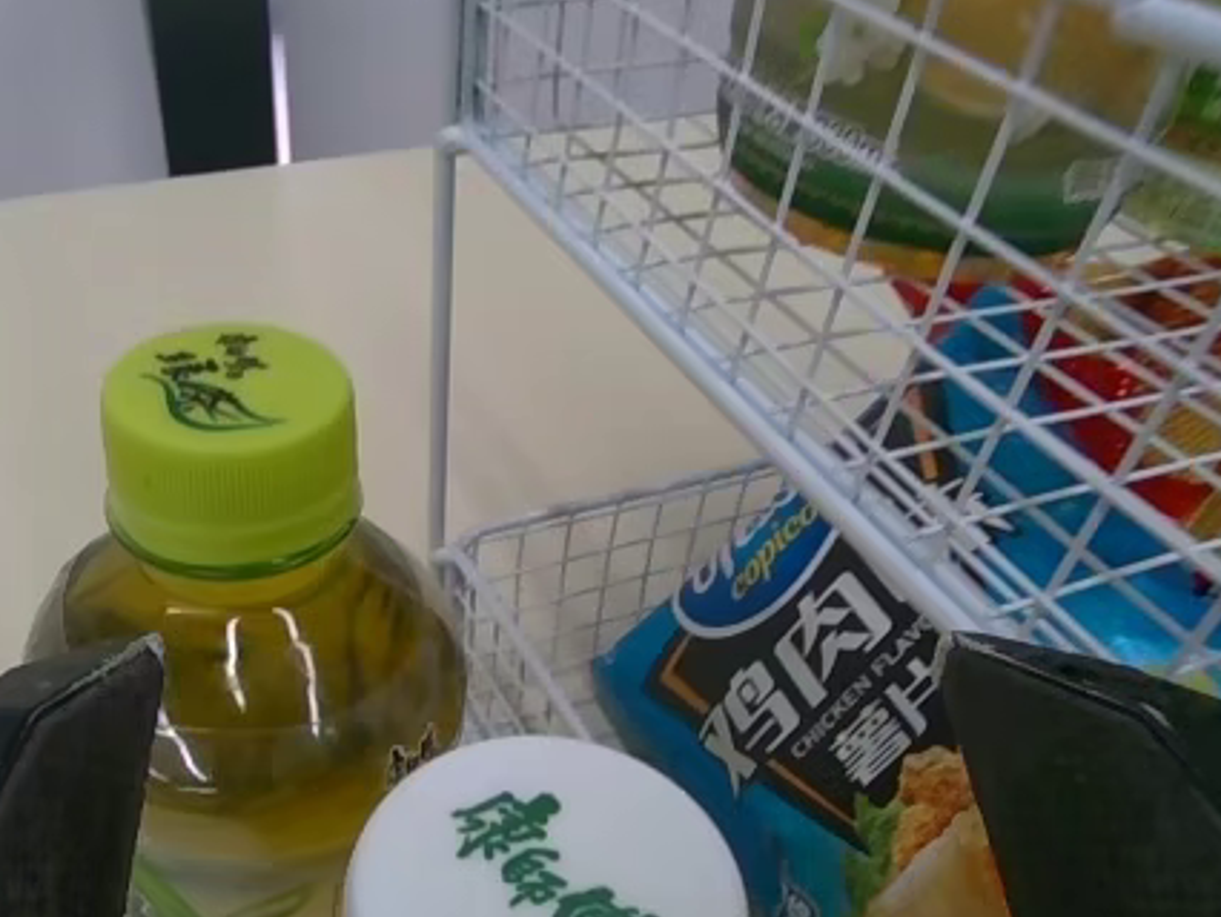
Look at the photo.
Prompt: Trimming the image upward from its lower edge, which of the green cap at 222,416 or the white cap at 548,912 is the last to be trimmed off?
a) the green cap b) the white cap
Response: a) the green cap

Prompt: If you rotated this photo by 180 degrees, would the white cap at 548,912 be the lower of the two, compared with the green cap at 222,416?
a) no b) yes
Response: a) no

Prompt: Moving from the green cap at 222,416 to the white cap at 548,912, does the horizontal pixel coordinate increase?
a) yes b) no
Response: a) yes

Prompt: Which wording, closer to or farther from, turns 'the white cap at 548,912 is ___ the lens than the green cap at 222,416' into a correct statement?
a) farther from b) closer to
Response: b) closer to

Prompt: Adding atmospheric haze in post, where far objects fade toward gray, which of the white cap at 548,912 or the green cap at 222,416 would keep more of its original color?
a) the white cap b) the green cap
Response: a) the white cap

Prompt: Copying the photo's arrangement of the green cap at 222,416 and the white cap at 548,912 onto a shelf, which side would the white cap at 548,912 occupy, left or right?
a) right b) left
Response: a) right

